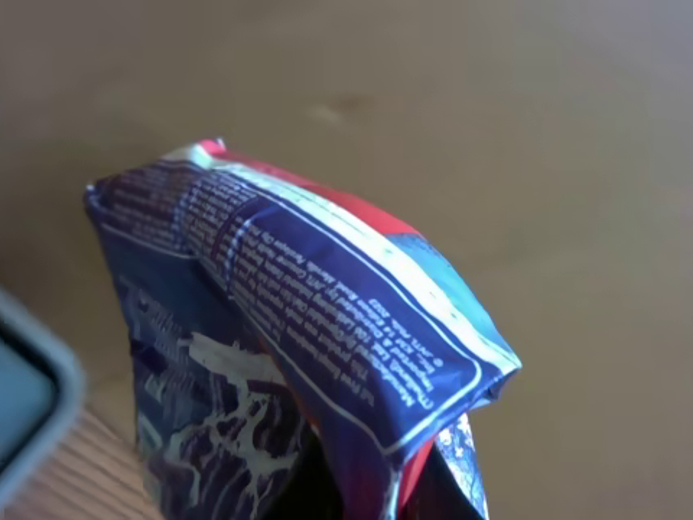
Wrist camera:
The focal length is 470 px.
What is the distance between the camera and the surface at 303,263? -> 8.0 centimetres
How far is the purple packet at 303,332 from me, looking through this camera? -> 7.5 centimetres
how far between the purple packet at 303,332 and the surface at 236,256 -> 2.2 centimetres
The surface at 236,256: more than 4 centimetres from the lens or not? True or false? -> true
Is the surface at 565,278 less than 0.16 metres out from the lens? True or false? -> false
